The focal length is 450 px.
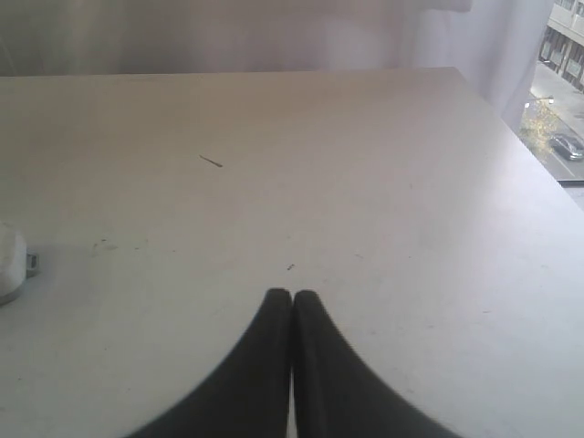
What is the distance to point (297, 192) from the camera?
1.349 feet

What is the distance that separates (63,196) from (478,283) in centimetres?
35.9

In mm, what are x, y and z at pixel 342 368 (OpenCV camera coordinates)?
(9, 30, 80)

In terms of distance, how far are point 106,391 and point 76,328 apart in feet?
0.184

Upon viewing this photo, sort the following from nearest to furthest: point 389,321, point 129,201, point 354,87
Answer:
1. point 389,321
2. point 129,201
3. point 354,87

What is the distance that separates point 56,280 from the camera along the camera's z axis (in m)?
0.332

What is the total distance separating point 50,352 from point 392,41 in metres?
0.578

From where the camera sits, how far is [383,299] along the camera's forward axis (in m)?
0.306

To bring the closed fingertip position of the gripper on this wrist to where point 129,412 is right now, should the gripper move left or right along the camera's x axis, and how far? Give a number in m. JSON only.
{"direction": "left", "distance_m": 0.088}

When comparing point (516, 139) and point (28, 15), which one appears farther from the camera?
point (28, 15)

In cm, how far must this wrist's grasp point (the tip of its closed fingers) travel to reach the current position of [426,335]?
19.0

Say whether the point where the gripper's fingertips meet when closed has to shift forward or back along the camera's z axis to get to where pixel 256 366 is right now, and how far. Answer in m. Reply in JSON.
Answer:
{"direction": "back", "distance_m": 0.041}

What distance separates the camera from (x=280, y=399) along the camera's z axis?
69mm

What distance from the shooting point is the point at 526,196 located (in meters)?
0.392

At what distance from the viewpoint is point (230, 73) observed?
651mm

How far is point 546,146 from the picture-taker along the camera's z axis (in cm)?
203.6

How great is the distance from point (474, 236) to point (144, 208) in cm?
27.7

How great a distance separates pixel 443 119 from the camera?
1.690 ft

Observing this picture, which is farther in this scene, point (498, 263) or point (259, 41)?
point (259, 41)

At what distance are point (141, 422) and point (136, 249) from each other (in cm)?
14.4

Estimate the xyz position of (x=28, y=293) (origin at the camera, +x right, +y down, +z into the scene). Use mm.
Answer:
(-186, 67, 323)

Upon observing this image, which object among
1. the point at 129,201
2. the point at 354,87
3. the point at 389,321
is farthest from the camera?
the point at 354,87

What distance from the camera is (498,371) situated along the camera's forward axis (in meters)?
0.260

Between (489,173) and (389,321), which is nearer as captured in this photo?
(389,321)

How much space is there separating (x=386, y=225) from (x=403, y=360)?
0.410ft

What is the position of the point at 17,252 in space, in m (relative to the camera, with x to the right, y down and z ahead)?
(-0.191, 0.037, 0.318)

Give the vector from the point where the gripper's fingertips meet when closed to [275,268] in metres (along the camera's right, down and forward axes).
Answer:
(-0.011, 0.019, 0.213)
